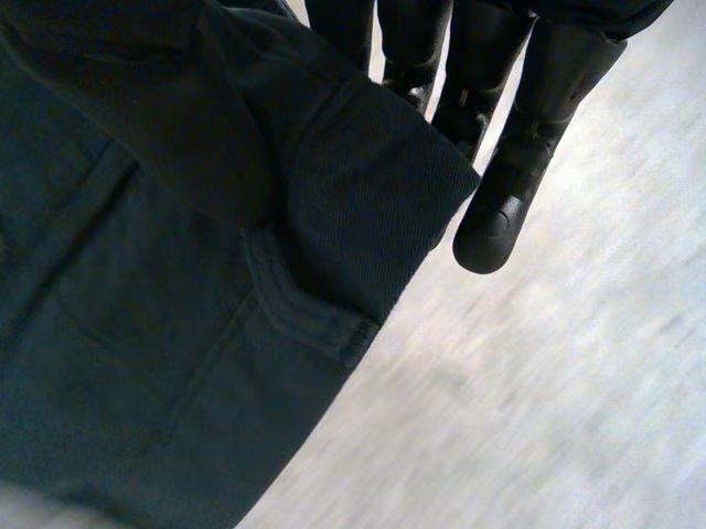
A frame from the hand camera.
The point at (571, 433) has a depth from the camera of 526 mm.
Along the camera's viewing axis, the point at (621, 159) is 604 mm out.
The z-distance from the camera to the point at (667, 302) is 566 mm.
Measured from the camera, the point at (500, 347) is 544 mm away.
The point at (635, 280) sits 570 mm from the camera.
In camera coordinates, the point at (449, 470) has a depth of 509 mm.
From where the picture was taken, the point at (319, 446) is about 507 mm away.
